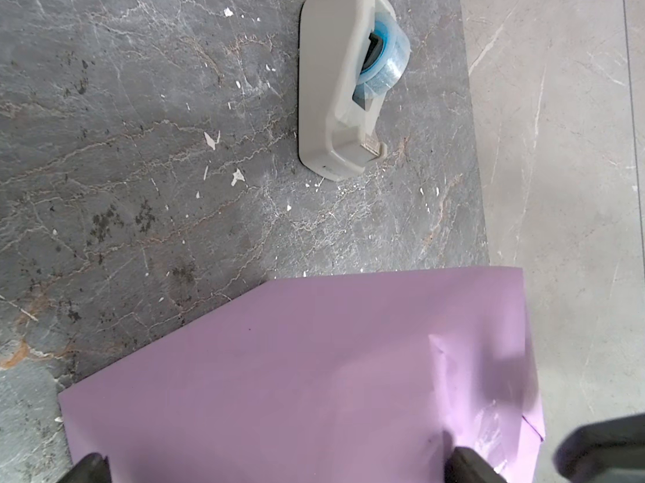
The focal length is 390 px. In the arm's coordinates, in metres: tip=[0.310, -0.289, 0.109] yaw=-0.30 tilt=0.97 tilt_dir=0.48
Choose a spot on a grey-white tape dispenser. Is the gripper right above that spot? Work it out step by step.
Grey-white tape dispenser: at (343, 88)
Going straight down, the gripper lands at: (274, 479)
Error right in the image ≈ 0.126 m
Error up in the image ≈ 0.174 m
Image right, in the arm's axes = (cos(yaw), sin(yaw)) = (cos(-0.30), sin(-0.30)) = (0.955, -0.296)
Image up, in the arm's axes = (-sin(yaw), cos(yaw)) = (0.296, 0.955)
Move = error right × image right + error up × image up = 0.126 × (0.955, -0.296) + 0.174 × (0.296, 0.955) = (0.172, 0.129) m
Goal = tip + move = (0.310, -0.289) + (0.172, 0.129) = (0.482, -0.160) m
Length of the move = √(0.172² + 0.129²) = 0.215 m
Lined up (within 0.02 m)? 0.215 ≥ 0.02, so no
